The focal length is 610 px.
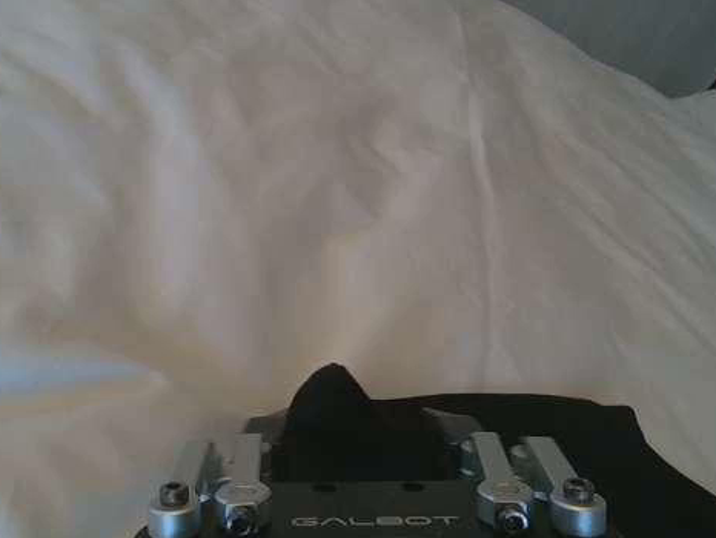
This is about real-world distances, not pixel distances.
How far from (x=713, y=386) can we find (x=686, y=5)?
330.7cm

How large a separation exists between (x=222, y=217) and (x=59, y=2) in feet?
0.616

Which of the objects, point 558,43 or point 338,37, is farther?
point 558,43

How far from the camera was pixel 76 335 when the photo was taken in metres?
0.177

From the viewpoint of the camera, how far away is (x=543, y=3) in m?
3.081

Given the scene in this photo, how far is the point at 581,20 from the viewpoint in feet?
10.213

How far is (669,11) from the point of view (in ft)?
10.072

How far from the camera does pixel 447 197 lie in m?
0.372

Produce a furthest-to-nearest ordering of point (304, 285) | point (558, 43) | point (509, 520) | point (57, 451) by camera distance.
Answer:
point (558, 43) → point (304, 285) → point (57, 451) → point (509, 520)

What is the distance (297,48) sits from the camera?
1.580 ft

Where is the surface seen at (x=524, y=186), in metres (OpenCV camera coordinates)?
(0.121, -0.060, 0.451)

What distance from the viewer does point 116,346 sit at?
18.3cm

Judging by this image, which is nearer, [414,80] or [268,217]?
[268,217]

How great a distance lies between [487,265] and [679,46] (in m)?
3.405

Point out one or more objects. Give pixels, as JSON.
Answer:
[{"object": "black fabric", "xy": [689, 528]}]

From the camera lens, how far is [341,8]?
0.626 m

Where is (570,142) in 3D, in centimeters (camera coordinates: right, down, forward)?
(21.4, -12.8, 62.9)

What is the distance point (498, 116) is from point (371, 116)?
0.564 ft
